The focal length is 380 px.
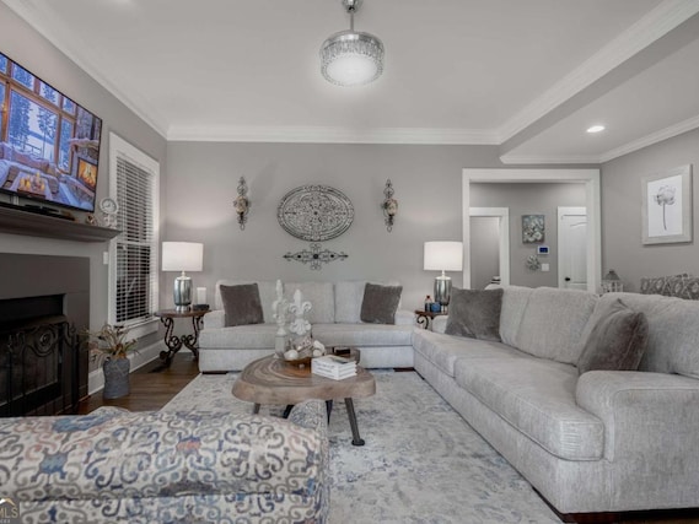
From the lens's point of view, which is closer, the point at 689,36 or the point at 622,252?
the point at 689,36

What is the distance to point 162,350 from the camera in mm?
4421

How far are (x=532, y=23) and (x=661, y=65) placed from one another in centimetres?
90

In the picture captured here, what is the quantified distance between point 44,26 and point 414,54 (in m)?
2.65

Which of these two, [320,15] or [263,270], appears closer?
[320,15]

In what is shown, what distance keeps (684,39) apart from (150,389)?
4594 mm

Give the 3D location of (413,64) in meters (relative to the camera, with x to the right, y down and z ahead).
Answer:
(0.52, -1.64, 3.16)

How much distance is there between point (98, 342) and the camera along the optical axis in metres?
3.12

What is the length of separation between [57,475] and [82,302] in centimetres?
276

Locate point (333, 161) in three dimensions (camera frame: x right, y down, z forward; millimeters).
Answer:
(-208, -1258, 4718)

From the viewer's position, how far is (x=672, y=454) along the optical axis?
1584mm

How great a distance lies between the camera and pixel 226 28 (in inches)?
105

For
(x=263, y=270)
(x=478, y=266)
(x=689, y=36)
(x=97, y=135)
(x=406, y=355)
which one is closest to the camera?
(x=689, y=36)

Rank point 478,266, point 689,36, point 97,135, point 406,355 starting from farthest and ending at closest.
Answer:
point 478,266 → point 406,355 → point 97,135 → point 689,36

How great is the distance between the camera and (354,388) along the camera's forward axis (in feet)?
7.03

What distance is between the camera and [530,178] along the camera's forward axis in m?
4.93

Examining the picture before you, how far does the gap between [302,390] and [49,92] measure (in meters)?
2.58

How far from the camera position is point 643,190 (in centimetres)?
437

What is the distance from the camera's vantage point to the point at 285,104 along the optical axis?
3907 millimetres

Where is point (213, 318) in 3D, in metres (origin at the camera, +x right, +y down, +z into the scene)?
(-1.37, 0.57, 3.73)

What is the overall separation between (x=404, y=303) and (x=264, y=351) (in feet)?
6.37

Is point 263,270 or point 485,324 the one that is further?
point 263,270

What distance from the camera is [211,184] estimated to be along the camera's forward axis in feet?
15.1
